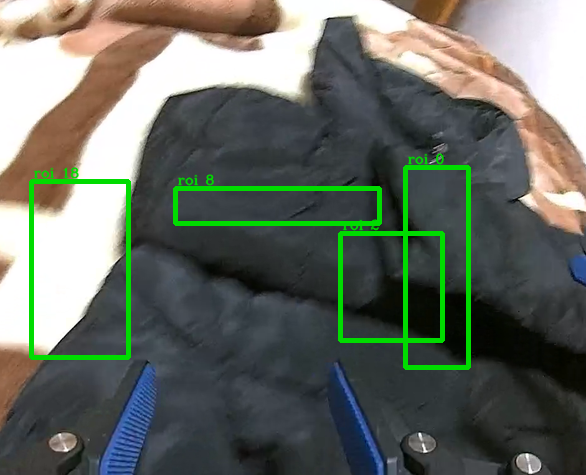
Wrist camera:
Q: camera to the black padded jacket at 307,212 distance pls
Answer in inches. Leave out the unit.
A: 9.4
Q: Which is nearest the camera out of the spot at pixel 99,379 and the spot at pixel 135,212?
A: spot at pixel 99,379
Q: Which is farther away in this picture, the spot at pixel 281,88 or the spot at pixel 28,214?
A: spot at pixel 281,88
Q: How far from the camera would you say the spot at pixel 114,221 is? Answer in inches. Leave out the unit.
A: 9.4
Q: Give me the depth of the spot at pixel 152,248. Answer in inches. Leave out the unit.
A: 8.1
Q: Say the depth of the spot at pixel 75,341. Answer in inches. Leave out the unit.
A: 6.0
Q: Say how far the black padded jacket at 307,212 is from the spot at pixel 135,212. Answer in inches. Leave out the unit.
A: 4.2
